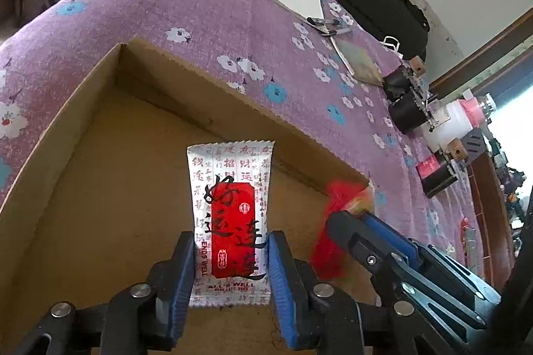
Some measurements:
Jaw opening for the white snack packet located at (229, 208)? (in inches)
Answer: Probably around 1.2 inches.
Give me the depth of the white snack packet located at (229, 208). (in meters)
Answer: Roughly 0.113 meters.
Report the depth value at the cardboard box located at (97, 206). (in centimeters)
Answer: It's roughly 12.4 centimeters from the lens.
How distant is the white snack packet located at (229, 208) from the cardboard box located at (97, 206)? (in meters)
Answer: Around 0.068 meters.
